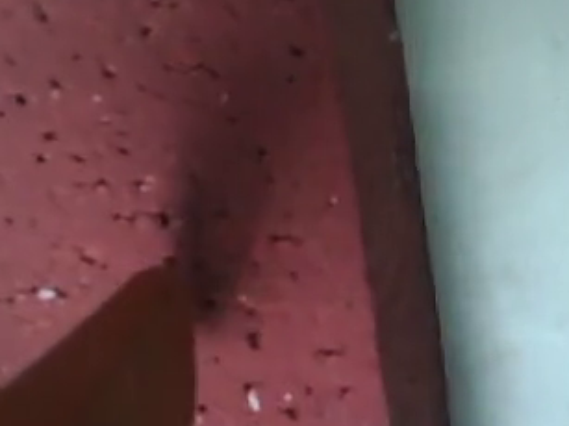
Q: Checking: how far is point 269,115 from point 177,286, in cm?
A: About 2.6 centimeters apart.
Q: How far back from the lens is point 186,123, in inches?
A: Close to 5.0 inches.
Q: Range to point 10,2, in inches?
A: I'd estimate 5.1 inches.
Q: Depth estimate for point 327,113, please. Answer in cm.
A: It's 12.2 centimeters away.
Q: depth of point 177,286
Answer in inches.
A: Approximately 4.5 inches.
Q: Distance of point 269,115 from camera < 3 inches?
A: No
